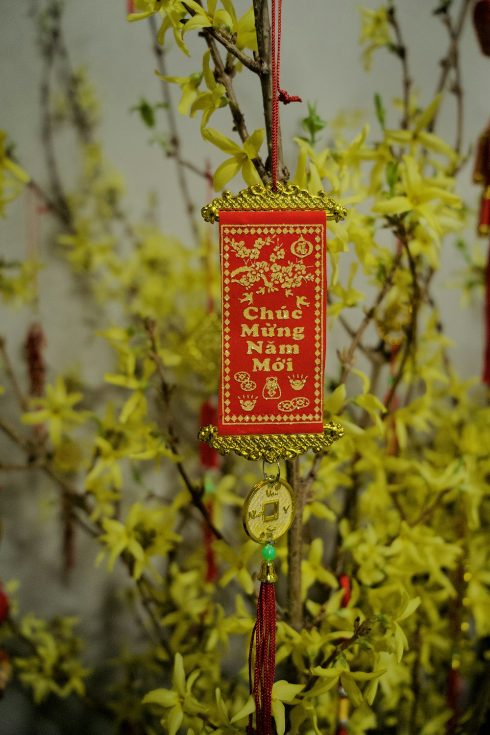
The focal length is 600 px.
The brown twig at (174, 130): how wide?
4 millimetres.
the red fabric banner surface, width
36 millimetres.
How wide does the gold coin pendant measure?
25 millimetres.
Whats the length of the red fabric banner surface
77 millimetres.
